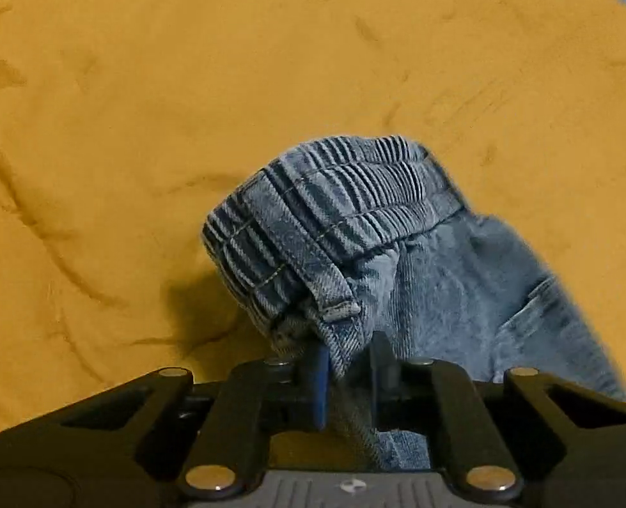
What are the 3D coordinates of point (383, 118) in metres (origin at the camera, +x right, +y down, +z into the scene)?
(0.055, -0.107, 0.364)

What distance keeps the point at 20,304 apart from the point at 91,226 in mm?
53

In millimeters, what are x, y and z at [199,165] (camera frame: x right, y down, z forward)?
(-64, -49, 261)

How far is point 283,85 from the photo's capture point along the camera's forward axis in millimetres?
323

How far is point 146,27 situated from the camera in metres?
0.29

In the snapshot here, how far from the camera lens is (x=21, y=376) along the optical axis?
0.534ft

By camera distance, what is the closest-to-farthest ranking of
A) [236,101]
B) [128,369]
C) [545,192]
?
[128,369] < [236,101] < [545,192]

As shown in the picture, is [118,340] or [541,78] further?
[541,78]

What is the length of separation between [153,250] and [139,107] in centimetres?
9.2

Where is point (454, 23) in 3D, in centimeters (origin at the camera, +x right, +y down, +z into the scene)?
(17.3, -28.8, 52.8)

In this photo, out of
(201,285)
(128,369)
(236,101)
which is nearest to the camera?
(128,369)

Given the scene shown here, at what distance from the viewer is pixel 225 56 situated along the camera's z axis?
30.9 cm

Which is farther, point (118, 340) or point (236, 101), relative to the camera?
point (236, 101)

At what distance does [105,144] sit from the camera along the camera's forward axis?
0.24 meters

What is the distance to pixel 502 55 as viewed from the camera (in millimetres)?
565

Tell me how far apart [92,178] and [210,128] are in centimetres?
8.2

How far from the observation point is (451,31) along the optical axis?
0.52 m

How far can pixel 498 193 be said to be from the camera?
0.39 metres

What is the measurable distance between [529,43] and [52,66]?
2.249 feet

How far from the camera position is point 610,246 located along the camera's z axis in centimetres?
45.4

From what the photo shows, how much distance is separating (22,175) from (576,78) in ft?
2.67

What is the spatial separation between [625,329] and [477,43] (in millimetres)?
387

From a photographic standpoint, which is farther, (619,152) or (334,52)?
(619,152)
